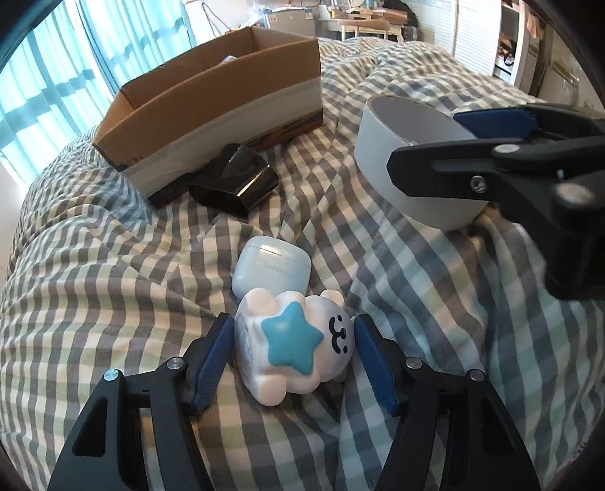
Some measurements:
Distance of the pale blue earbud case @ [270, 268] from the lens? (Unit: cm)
About 14.5 cm.
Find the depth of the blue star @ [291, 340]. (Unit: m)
About 0.086 m.
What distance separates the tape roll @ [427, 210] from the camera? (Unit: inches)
About 3.2 in.
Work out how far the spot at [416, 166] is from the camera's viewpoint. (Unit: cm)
About 6.5 cm.
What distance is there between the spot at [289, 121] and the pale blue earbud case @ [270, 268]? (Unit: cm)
About 16.1 cm.
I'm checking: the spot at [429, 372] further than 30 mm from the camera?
Yes.
